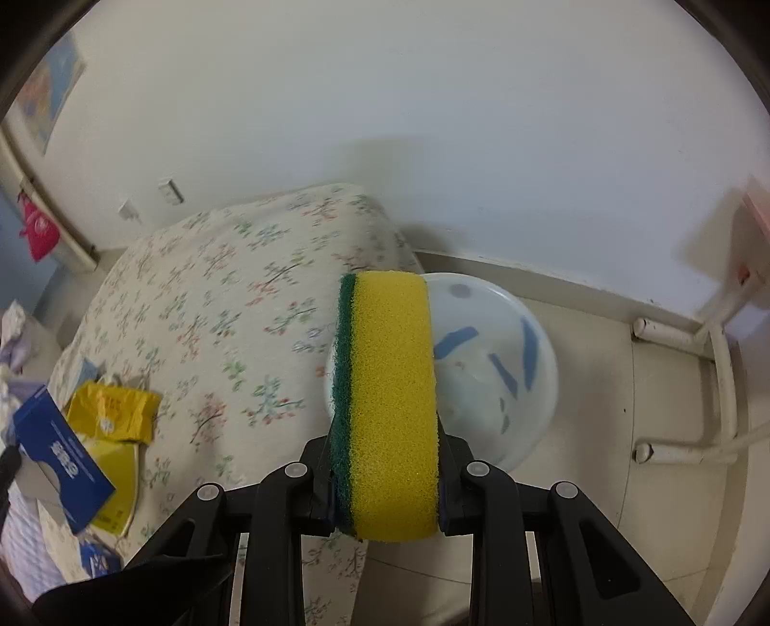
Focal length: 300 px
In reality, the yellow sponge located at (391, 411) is 2.4 centimetres wide.
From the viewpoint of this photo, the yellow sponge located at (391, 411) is 8.0 centimetres away.
